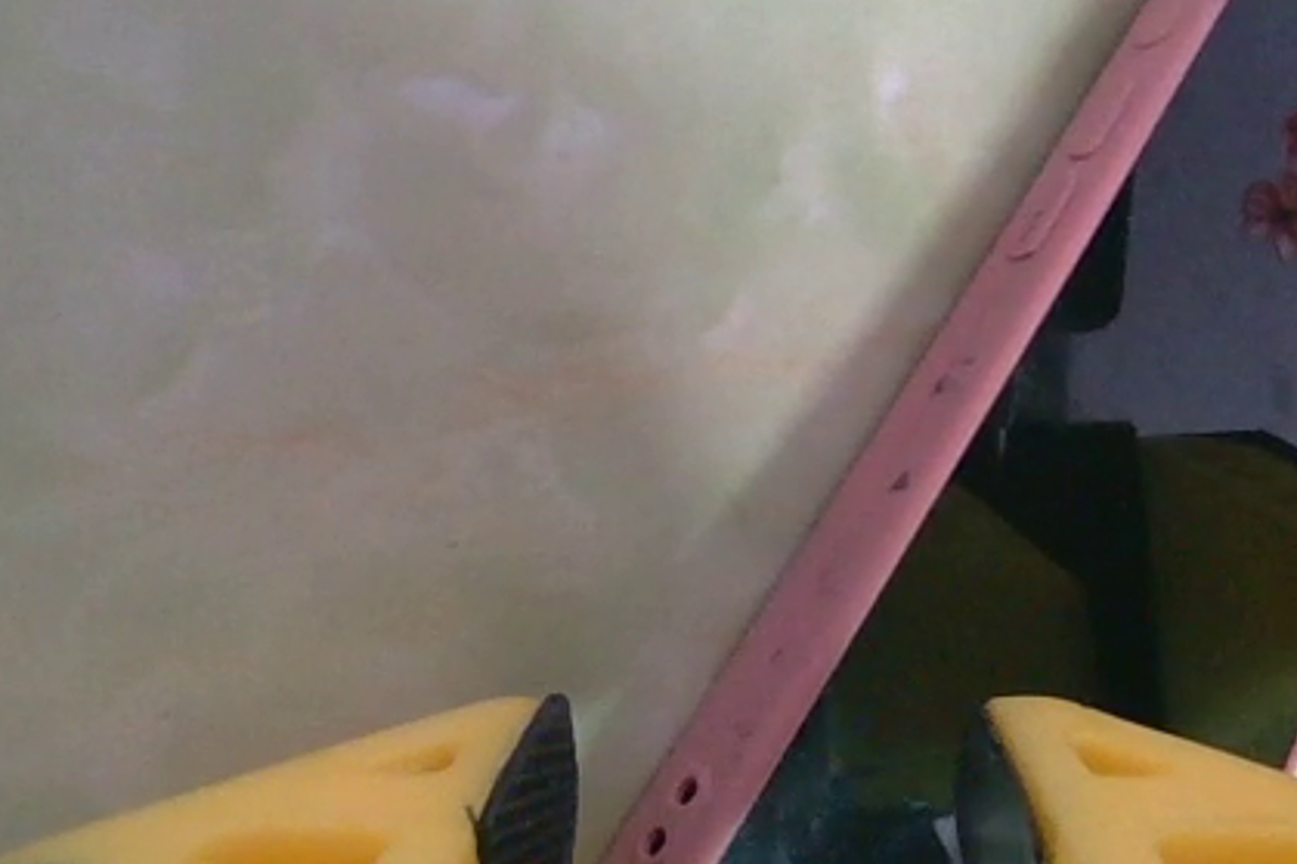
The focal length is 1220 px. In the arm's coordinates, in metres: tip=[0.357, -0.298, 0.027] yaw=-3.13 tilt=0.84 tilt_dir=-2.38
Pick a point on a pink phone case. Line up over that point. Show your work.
Pink phone case: pixel (682, 825)
Where the gripper would land: (682, 647)
Offset right in the image ≈ -0.002 m
Offset up in the image ≈ -0.014 m
Image right, in the arm's axes = (cos(yaw), sin(yaw)) = (cos(-3.13), sin(-3.13)) = (-1.000, -0.012)
Image up, in the arm's axes = (-sin(yaw), cos(yaw)) = (0.012, -1.000)
Move = offset right × image right + offset up × image up = -0.002 × (-1.000, -0.012) + (-0.014) × (0.012, -1.000) = (0.002, 0.014) m
Goal = tip + move = (0.357, -0.298) + (0.002, 0.014) = (0.359, -0.284) m
Length of the move = √(0.002² + 0.014²) = 0.014 m
Lined up before moving (within 0.02 m)? 0.014 < 0.02, so yes
